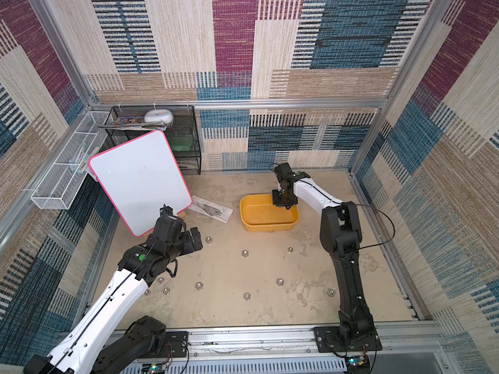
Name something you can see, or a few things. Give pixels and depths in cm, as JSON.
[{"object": "white wire basket", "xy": [59, 188], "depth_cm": 71.6}, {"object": "white round device", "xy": [161, 116], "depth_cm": 90.4}, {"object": "black mesh shelf rack", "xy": [178, 123], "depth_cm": 104.4}]
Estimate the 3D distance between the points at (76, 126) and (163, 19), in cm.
46.8
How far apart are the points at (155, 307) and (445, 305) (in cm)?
94.4
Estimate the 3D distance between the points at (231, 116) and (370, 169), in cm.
70.5
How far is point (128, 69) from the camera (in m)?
0.85
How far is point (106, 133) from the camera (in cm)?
89.2
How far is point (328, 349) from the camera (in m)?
0.73
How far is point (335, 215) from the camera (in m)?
0.62
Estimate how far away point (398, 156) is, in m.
0.94
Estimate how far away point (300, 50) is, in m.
0.82
